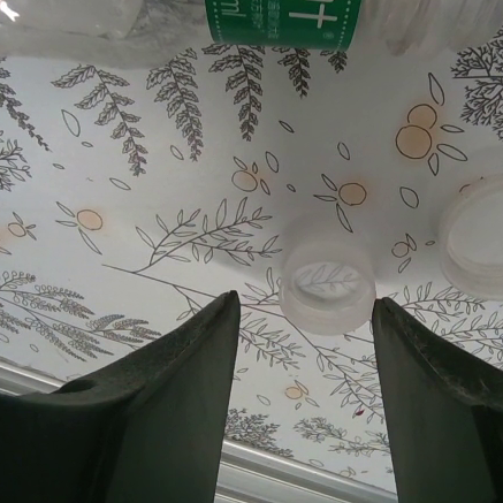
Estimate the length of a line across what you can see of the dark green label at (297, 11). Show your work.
Physical span ≈ 2.7 cm
Opposite edges: (206, 11), (358, 11)
Span in the image = 358 − 206 = 152 px
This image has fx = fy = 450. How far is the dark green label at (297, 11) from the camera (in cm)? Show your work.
Depth = focal length × physical span ÷ span in the image = 450 × 2.7 ÷ 152 = 8.0 cm
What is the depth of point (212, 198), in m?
0.146
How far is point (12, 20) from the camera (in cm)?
11.6
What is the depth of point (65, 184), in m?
0.147
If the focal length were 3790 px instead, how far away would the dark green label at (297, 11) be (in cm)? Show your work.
Depth = focal length × physical span ÷ span in the image = 3790 × 2.7 ÷ 152 = 67.3 cm
